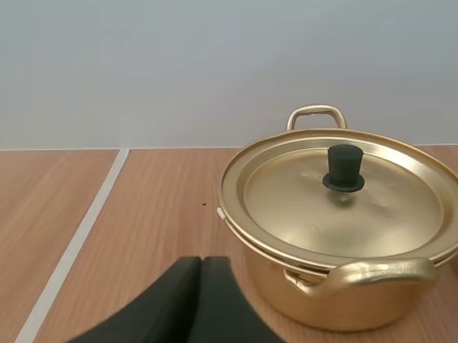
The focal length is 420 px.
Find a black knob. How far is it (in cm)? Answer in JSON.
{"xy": [343, 177], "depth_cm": 27.2}
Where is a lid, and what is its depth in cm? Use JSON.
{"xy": [324, 198], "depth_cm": 27.1}
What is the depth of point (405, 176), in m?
0.306
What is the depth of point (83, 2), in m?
0.416
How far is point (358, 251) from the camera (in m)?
0.234
